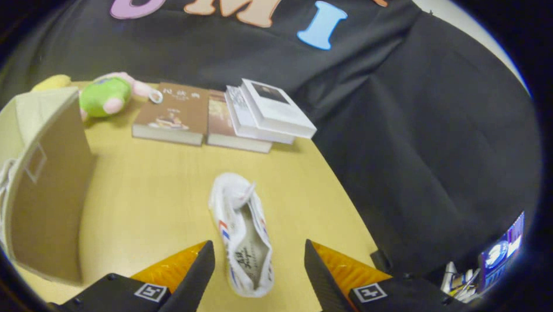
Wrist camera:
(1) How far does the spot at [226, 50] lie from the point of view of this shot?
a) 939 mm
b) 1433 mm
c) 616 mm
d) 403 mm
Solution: c
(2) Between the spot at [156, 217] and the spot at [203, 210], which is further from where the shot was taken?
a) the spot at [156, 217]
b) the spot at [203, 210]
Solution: b
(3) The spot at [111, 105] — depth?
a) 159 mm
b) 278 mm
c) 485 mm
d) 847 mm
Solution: b
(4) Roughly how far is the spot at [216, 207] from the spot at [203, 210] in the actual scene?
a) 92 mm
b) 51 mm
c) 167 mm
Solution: b
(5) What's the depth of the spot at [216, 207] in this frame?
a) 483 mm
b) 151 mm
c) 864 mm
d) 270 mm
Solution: d
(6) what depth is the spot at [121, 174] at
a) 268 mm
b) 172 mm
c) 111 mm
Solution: a
